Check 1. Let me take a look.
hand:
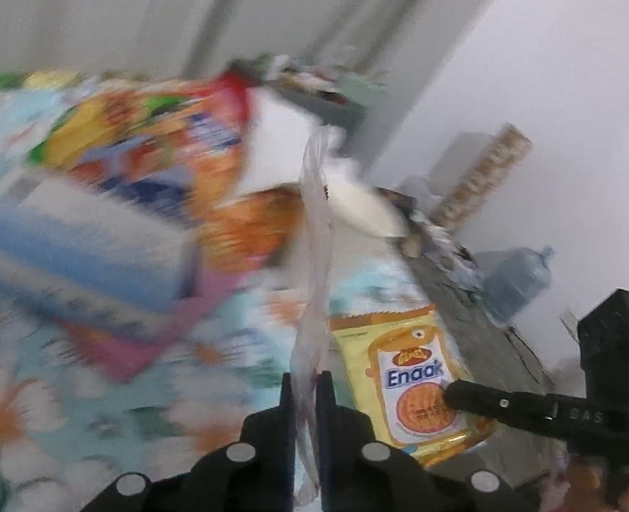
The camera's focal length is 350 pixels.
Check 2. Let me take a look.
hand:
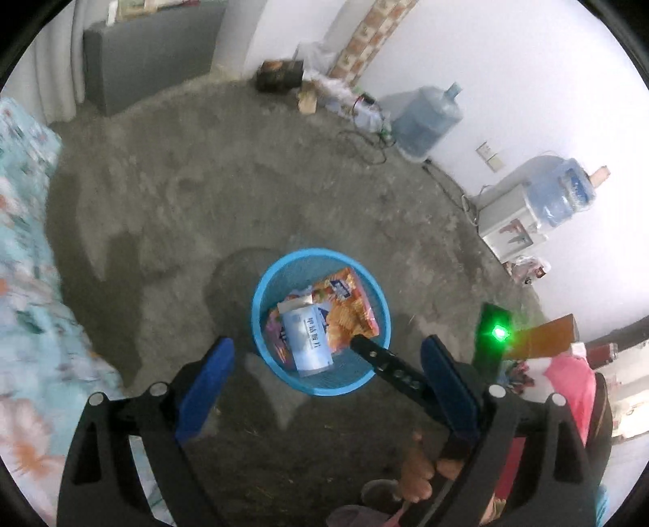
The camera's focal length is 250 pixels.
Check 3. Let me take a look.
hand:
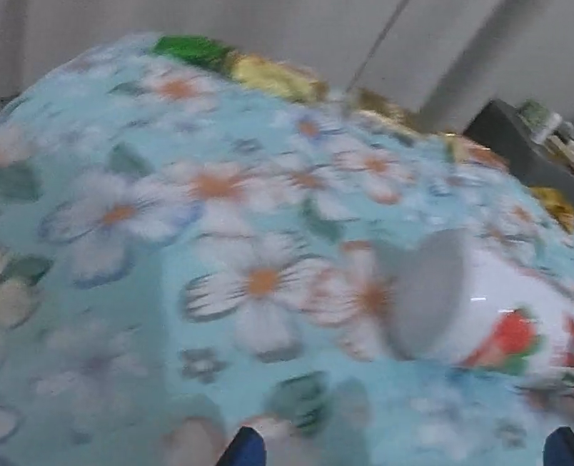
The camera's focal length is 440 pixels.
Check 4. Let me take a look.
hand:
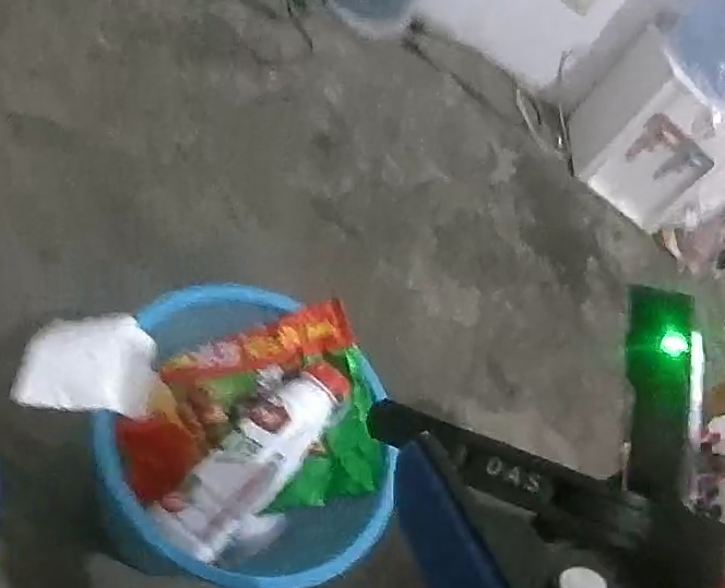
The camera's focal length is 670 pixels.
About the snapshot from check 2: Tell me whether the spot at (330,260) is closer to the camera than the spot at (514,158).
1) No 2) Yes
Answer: 2
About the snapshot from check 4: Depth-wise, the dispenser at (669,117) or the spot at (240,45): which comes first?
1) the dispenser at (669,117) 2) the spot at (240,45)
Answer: 2
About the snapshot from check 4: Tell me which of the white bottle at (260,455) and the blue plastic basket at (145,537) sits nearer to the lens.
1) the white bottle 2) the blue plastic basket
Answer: 2
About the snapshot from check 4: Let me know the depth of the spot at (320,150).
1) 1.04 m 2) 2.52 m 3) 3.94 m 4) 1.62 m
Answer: 1
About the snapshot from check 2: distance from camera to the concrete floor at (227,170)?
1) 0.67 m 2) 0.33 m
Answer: 1
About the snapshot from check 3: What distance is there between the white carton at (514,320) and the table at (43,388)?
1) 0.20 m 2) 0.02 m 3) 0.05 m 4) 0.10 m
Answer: 1
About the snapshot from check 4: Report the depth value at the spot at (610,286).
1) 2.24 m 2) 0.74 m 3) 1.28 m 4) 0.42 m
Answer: 3
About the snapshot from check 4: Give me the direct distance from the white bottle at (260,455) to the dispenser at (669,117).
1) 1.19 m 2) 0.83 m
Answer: 1
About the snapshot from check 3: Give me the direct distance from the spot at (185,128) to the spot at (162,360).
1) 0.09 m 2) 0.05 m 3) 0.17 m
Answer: 3
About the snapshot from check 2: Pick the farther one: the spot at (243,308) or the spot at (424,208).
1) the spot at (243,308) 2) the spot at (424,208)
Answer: 2
